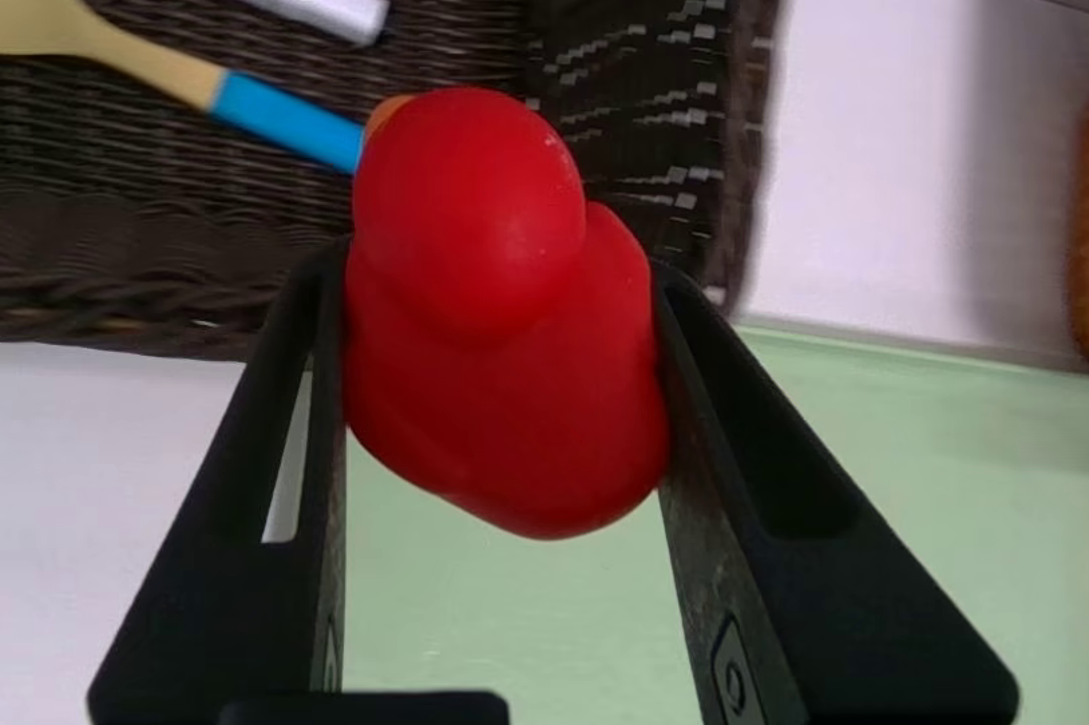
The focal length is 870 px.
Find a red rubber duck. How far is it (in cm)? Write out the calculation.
Position in the image: (505, 393)
Edge pixels: (347, 313), (652, 313)
Size in the image = 652 - 347 = 305 px
True size ~ 4.3 cm
Depth = focal length * true size / size in the image = 870 * 4.3 / 305 = 12.3 cm
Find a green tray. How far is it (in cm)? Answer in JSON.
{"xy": [1010, 460], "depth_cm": 36.8}
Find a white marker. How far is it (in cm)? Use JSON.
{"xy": [349, 10], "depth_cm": 26.3}
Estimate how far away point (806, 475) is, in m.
0.097
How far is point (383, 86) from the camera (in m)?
0.286
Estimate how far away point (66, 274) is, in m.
0.178
